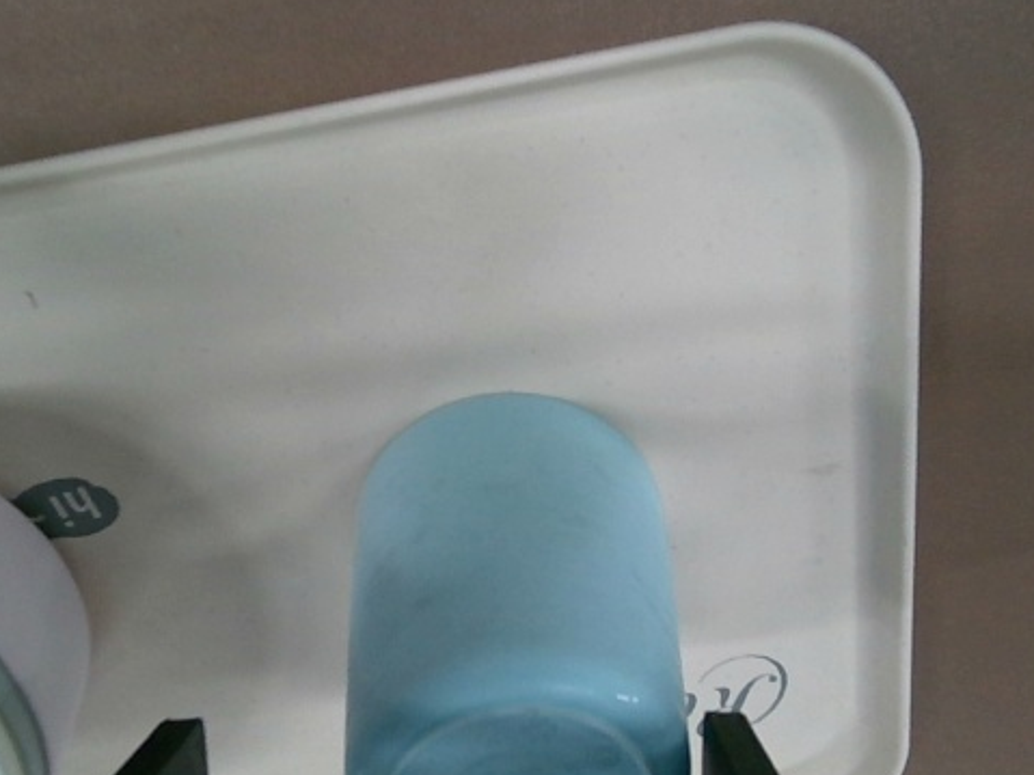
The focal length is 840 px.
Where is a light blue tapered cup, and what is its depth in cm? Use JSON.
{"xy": [519, 676], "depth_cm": 12.3}
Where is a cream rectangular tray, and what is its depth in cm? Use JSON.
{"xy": [767, 253], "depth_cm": 18.1}
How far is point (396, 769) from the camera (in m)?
0.13
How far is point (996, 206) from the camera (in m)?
0.18
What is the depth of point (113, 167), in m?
0.17
